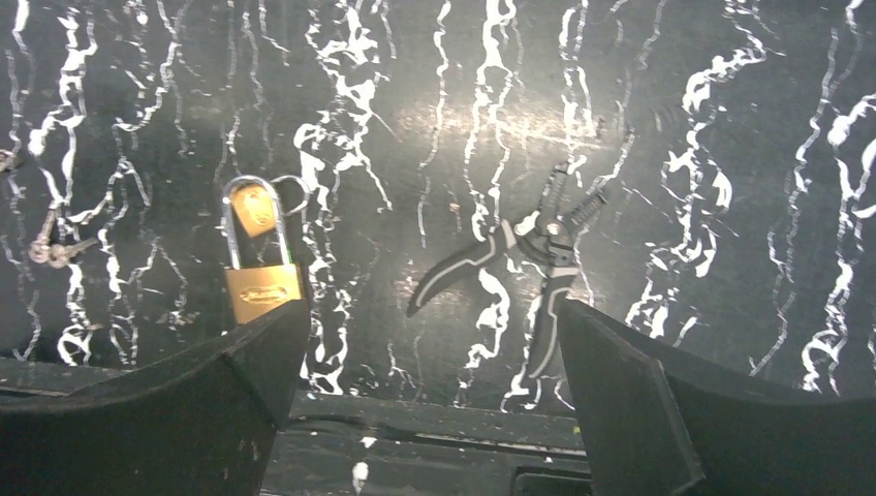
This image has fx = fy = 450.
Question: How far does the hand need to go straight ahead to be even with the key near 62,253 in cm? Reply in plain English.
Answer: The gripper's remaining advance to be level with the key near 62,253 is 15.4 cm.

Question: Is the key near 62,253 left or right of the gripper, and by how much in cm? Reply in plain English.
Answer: To be in line with the key near 62,253, the fingertips should slide 30.3 cm to the left.

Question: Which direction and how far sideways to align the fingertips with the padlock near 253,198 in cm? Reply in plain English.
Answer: Relative to the jaws, the side-to-side position of the padlock near 253,198 is 13.5 cm to the left.

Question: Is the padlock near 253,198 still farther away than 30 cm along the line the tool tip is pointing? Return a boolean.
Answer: False

